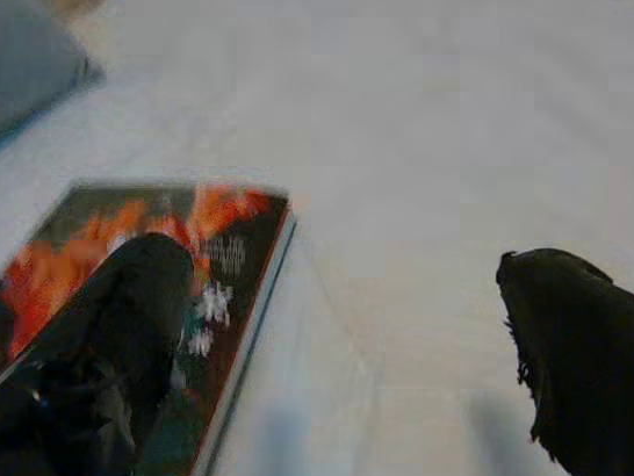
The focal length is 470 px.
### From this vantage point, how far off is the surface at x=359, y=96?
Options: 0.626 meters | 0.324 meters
0.324 meters

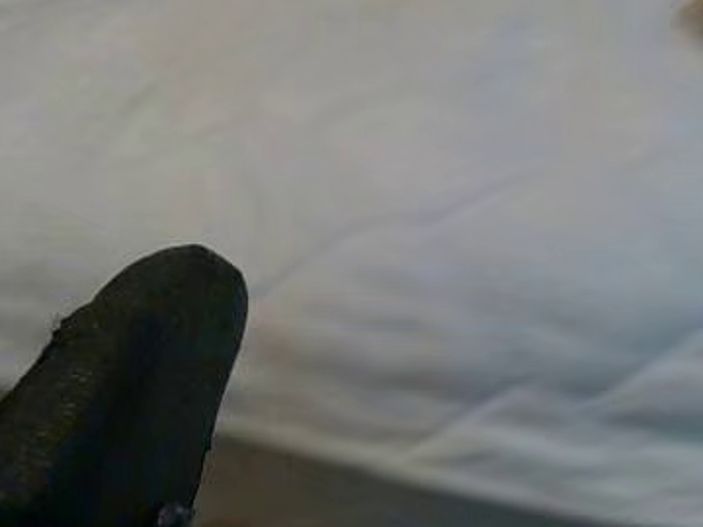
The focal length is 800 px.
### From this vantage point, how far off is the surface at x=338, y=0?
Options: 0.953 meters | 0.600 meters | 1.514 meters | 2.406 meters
0.600 meters

